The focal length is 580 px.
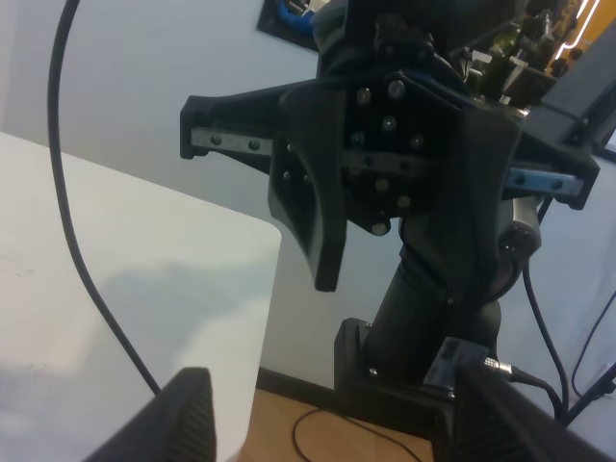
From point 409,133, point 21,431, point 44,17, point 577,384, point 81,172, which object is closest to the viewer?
point 409,133

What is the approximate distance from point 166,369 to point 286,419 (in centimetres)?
112.3

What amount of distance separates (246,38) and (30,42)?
1.364 feet

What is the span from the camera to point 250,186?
127.3cm

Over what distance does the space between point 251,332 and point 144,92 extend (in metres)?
0.833

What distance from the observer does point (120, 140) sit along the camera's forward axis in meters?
1.220

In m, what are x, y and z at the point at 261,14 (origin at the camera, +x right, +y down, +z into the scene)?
(-0.086, -0.400, 1.108)

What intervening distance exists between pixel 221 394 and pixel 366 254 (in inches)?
37.11

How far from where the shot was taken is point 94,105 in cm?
118.3

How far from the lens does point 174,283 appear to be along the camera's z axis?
0.498 m

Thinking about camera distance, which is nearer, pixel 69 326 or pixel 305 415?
pixel 69 326

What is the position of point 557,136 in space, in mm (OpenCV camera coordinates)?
(165, -60, 388)

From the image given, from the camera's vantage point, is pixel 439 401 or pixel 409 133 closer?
pixel 409 133

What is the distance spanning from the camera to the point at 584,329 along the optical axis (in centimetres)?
135.6

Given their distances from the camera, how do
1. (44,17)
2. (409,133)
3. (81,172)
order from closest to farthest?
(409,133) < (81,172) < (44,17)

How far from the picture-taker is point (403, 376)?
406mm

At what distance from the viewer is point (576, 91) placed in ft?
1.295

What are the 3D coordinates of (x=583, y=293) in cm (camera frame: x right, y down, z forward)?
(61.2, 14.5, 130.8)

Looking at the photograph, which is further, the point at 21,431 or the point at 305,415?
the point at 305,415

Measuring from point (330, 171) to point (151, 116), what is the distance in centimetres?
109.4

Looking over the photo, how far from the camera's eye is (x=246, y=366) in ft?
1.474

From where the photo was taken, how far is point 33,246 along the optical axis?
47.3cm

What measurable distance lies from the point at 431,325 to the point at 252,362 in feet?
0.490
